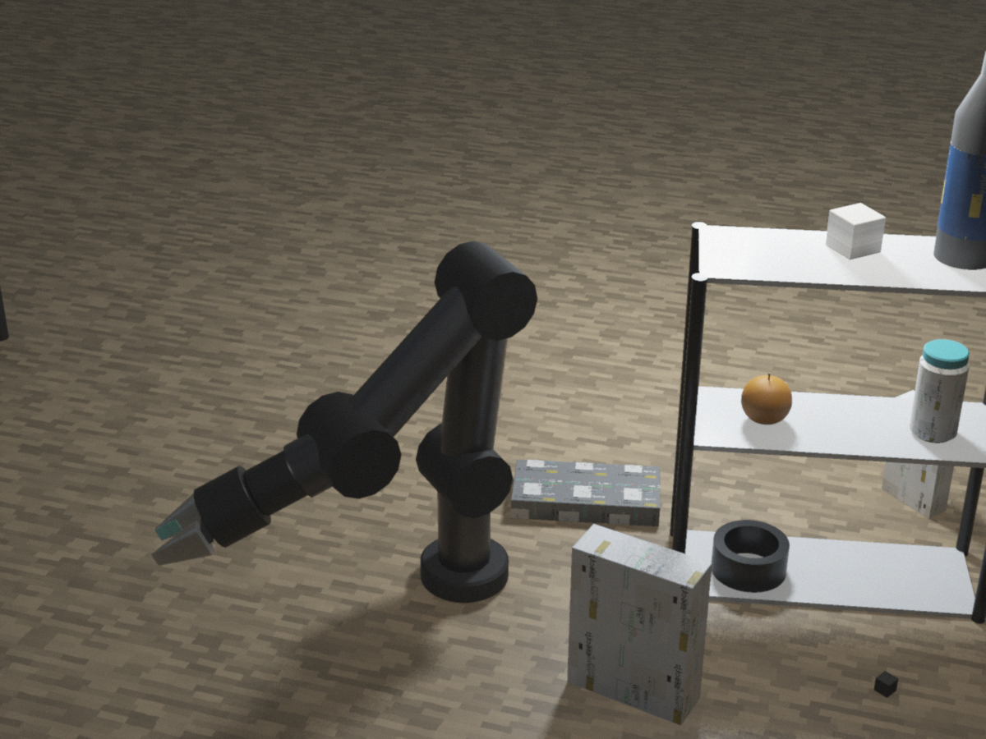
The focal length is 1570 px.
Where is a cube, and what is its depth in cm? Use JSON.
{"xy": [855, 231], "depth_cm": 194.6}
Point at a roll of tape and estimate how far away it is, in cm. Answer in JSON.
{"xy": [749, 568], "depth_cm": 214.7}
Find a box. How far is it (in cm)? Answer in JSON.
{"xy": [638, 622], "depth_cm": 191.0}
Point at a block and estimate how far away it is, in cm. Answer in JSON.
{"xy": [886, 684], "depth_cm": 198.7}
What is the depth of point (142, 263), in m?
3.07
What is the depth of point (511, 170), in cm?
348.6
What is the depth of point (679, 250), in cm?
313.4
